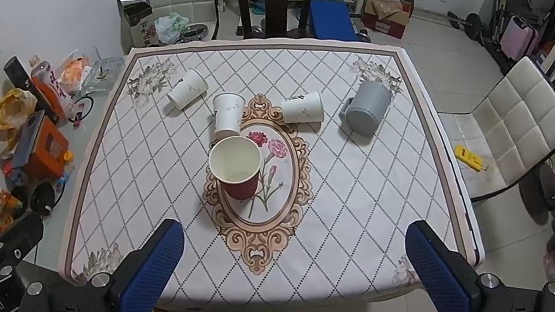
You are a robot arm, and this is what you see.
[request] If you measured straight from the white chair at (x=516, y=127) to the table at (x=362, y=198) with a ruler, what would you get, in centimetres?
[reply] 84.9cm
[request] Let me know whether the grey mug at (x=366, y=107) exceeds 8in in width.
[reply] nope
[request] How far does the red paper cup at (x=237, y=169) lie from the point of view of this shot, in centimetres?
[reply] 43.4cm
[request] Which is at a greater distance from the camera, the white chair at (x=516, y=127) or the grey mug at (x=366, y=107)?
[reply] the white chair
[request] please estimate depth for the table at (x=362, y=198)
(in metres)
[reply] 0.526m
